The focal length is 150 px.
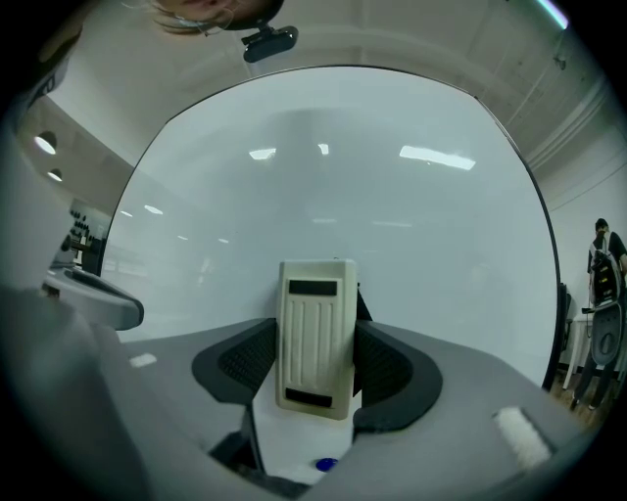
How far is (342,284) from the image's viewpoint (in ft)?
0.318

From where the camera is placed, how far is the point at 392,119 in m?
0.193
